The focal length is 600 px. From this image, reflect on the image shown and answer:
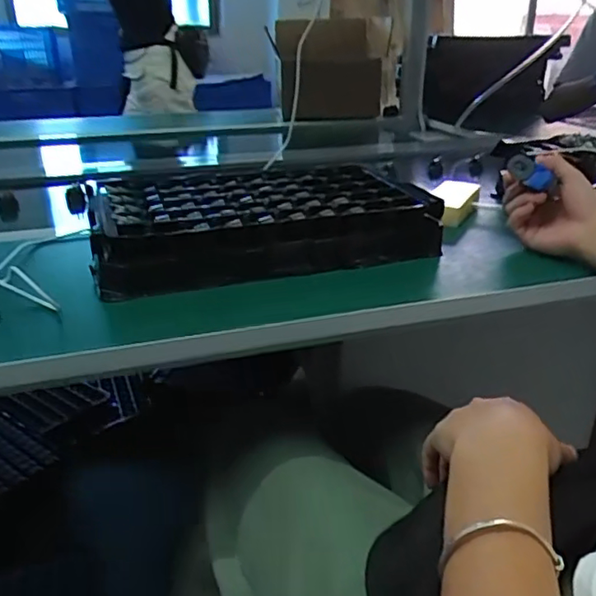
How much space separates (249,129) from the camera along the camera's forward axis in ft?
4.882

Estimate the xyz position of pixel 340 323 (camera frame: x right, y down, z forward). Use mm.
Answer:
(38, 23, 530)

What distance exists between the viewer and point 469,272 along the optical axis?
62.7 centimetres

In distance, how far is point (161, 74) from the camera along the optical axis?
6.933 feet

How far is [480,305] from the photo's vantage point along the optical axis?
0.575 meters

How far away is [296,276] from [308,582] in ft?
0.941

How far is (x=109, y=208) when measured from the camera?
24.07 inches

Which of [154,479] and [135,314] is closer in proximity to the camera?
[135,314]

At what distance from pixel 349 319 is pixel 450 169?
681 mm

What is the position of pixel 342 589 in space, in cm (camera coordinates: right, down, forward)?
(3.1, 20.3, 41.7)

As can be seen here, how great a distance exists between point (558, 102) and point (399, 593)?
1260mm

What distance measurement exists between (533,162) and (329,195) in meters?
0.228

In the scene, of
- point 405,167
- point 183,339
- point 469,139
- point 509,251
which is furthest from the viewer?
point 469,139

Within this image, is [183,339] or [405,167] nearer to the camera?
[183,339]

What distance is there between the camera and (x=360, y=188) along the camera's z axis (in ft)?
2.318

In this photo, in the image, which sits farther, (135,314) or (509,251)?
(509,251)

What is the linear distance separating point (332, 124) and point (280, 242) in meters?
1.036

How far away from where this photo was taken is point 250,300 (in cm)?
58.4

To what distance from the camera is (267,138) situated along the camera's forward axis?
1498mm

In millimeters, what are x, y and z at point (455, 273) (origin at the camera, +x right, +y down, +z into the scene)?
(165, -25, 627)

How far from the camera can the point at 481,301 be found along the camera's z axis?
0.573 m

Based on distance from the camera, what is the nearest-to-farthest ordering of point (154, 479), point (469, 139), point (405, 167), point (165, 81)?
point (405, 167) → point (469, 139) → point (154, 479) → point (165, 81)

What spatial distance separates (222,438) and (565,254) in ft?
3.366
